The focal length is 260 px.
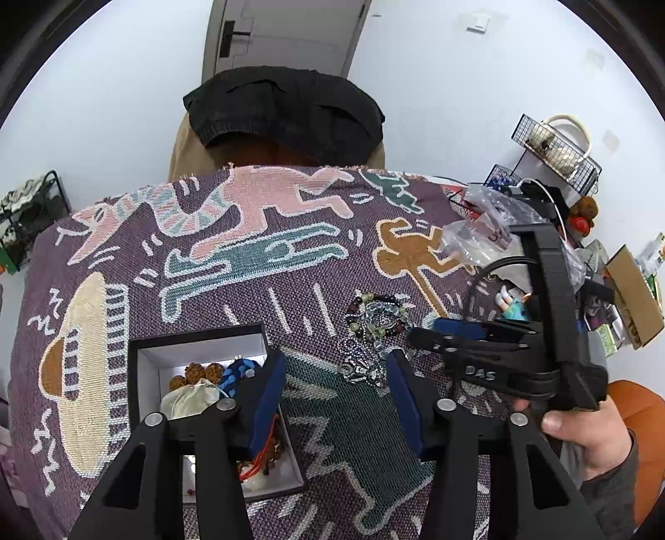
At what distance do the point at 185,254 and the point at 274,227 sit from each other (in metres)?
0.117

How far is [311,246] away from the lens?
304mm

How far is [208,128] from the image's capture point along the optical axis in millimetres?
373

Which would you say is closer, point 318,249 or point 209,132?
point 318,249

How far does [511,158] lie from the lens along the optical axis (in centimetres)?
62.5

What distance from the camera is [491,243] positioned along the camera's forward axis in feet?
1.141

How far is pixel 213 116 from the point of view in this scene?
37.1cm

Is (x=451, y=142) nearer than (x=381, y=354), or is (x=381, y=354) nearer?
(x=381, y=354)

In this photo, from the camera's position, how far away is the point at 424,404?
79 millimetres

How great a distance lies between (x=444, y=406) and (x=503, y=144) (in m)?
0.943

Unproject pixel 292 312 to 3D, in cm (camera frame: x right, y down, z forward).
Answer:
(-4.1, 2.3, 24.5)

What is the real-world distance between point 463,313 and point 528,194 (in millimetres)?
479

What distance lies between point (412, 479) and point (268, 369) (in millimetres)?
174

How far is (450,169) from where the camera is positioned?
2.869 feet

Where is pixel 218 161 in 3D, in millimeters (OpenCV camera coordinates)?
(-243, -266, 446)

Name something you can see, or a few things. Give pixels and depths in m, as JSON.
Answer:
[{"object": "black garment", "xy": [286, 111], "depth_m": 0.457}]

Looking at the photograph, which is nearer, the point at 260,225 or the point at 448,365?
the point at 448,365

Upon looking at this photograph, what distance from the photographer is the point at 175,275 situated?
23.6cm
